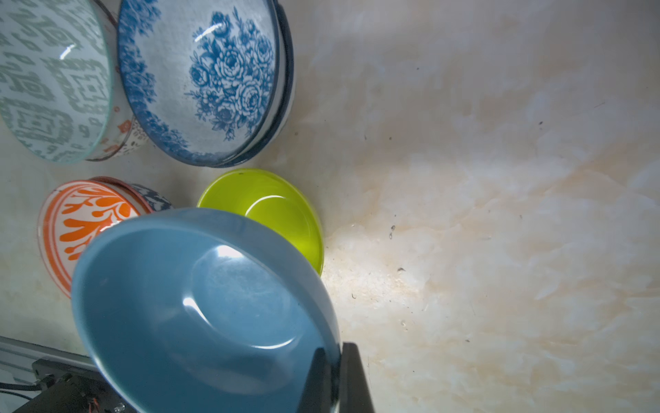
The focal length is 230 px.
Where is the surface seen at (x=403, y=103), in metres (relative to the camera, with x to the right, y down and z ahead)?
(0.058, -0.080, 0.177)

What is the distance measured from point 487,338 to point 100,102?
392 mm

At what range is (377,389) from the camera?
243 millimetres

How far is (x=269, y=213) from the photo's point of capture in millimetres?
218

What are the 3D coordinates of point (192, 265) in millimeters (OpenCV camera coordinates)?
(-71, 24, 122)

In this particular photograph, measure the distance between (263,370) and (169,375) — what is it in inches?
1.87

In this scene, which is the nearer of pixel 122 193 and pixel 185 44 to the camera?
pixel 185 44

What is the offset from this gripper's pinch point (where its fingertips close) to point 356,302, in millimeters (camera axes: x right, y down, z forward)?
(28, 28, 130)

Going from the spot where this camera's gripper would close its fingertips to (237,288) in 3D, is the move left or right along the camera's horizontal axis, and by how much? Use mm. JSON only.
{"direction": "left", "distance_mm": 49}

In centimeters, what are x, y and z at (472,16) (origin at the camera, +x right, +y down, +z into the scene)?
(9.8, -12.5, 15.6)

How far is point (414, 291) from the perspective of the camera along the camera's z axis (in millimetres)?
208

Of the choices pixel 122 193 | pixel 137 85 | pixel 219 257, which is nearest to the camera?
pixel 219 257

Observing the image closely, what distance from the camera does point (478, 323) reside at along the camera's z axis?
200mm

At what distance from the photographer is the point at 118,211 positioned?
0.227m

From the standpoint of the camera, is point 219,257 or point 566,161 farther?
point 566,161

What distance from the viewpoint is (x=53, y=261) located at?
0.214 metres

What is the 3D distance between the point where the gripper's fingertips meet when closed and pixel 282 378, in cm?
5.5

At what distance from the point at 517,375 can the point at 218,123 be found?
32.2cm

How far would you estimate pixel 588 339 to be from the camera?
0.181 metres

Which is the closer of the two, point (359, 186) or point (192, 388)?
point (192, 388)

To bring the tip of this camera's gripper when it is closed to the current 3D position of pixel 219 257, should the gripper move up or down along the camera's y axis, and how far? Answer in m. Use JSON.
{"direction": "up", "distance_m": 0.031}

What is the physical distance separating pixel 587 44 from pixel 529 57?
3.0cm

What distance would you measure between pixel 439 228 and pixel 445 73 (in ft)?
0.354

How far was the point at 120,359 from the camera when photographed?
10.8 centimetres

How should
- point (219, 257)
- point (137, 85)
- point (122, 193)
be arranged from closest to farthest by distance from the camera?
1. point (219, 257)
2. point (137, 85)
3. point (122, 193)

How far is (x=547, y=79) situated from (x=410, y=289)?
172 millimetres

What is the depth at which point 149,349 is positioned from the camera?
118 millimetres
